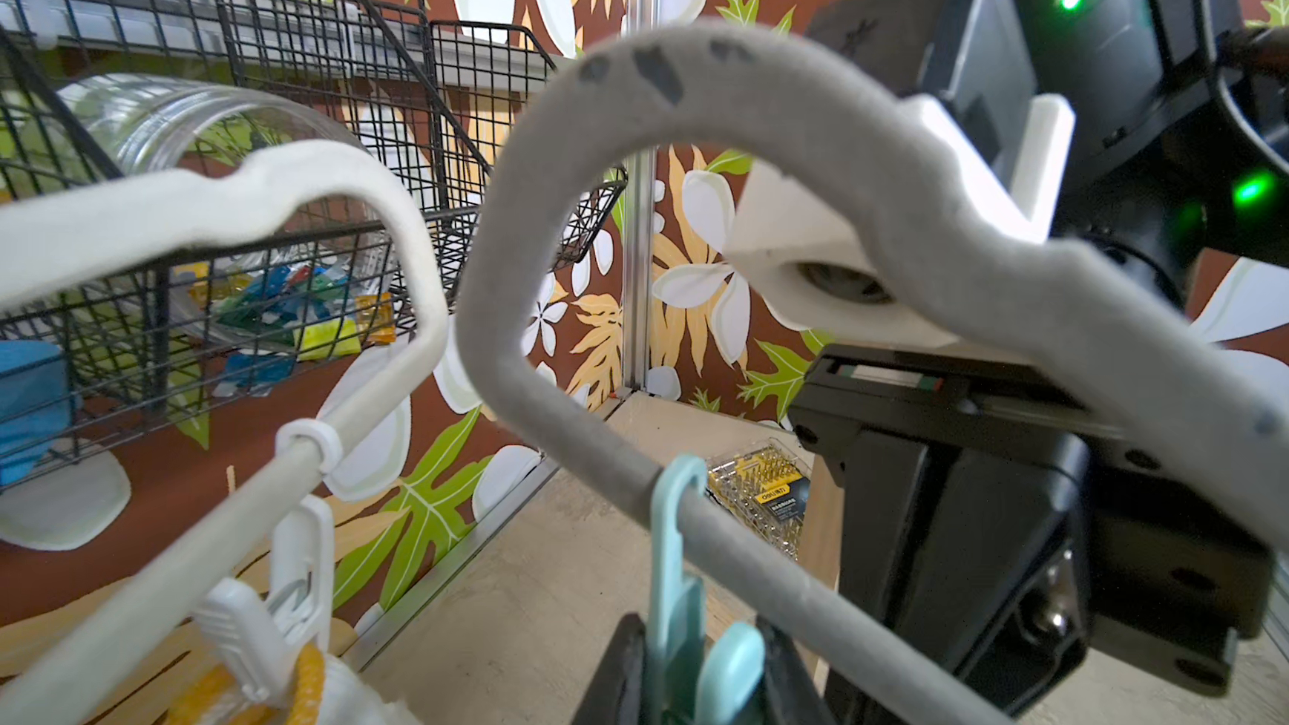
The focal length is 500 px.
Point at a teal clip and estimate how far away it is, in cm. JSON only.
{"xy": [703, 716], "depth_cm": 7.3}
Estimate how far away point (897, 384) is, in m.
0.129
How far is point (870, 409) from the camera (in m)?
0.128
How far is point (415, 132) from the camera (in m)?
0.344
